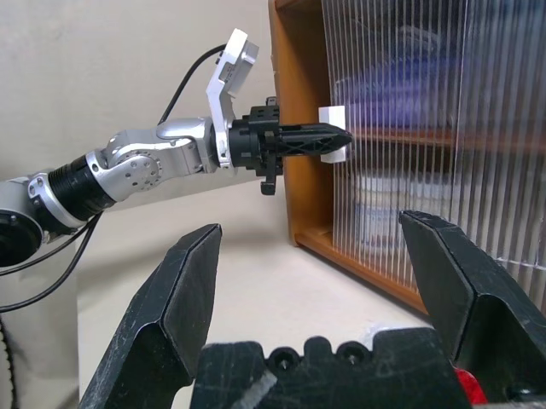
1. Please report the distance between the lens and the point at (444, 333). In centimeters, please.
about 7.8 cm
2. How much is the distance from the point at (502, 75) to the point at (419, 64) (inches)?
about 2.5 in
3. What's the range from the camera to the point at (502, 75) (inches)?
about 8.3 in
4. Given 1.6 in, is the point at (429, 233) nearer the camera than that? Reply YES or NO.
NO
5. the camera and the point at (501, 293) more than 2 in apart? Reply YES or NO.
YES
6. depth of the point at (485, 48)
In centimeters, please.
about 21.7 cm
